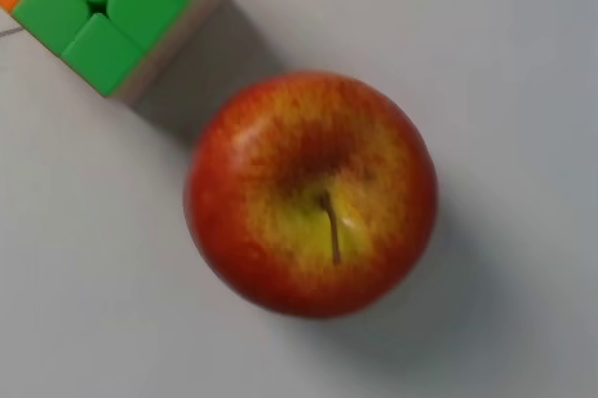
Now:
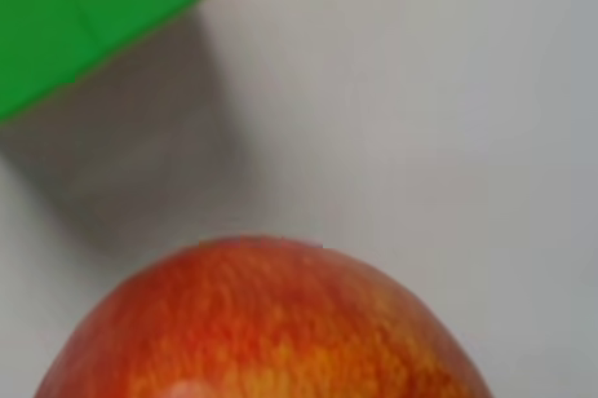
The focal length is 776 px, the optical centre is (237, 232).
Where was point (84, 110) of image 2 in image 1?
[185, 81]
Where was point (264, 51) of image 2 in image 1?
[279, 13]
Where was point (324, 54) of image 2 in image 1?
[316, 4]
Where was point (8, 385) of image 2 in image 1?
[184, 272]
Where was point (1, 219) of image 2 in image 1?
[154, 162]
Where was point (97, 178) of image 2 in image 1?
[203, 121]
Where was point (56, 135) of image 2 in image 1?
[172, 101]
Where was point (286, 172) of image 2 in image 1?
hidden
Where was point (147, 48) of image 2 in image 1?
[211, 33]
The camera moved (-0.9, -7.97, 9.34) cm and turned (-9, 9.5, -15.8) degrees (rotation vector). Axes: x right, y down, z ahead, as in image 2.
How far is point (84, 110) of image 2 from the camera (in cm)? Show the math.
Same point in image 1: (185, 81)
Lens distortion: small
With the camera's turn undone = (185, 81) rotated by (9, -9.5, 15.8) degrees = (113, -82)
Parallax in y = -82 − 110 = -192 px
Pixels from centre = -82 − 232 = -314 px
Depth = (focal length × move down − pixels from centre × move ahead) ÷ parallax = (776 × (-7.97) − (-314) × 9.34) ÷ (-192) = (-6184.72 − (-2932.76)) ÷ (-192) = -3251.96 ÷ (-192) = 16.9 cm
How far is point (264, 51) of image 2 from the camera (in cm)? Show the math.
Same point in image 1: (279, 13)
Lens distortion: small
With the camera's turn undone = (279, 13) rotated by (9, -9.5, 15.8) degrees = (229, -121)
Parallax in y = -121 − 51 = -172 px
Pixels from centre = -121 − 232 = -353 px
Depth = (focal length × move down − pixels from centre × move ahead) ÷ parallax = (776 × (-7.97) − (-353) × 9.34) ÷ (-172) = (-6184.72 − (-3297.02)) ÷ (-172) = -2887.7 ÷ (-172) = 16.8 cm
